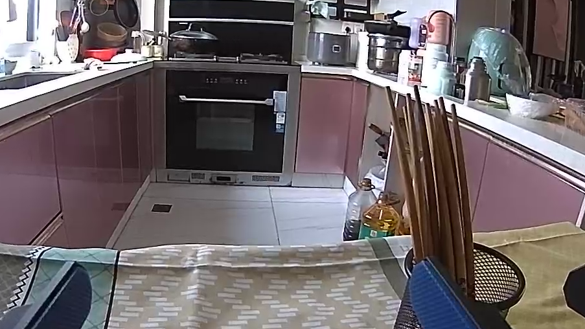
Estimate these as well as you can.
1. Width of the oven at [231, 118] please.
83.3 cm
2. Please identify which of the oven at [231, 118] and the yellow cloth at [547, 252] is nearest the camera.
The yellow cloth
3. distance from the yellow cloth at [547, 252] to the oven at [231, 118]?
218.0 cm
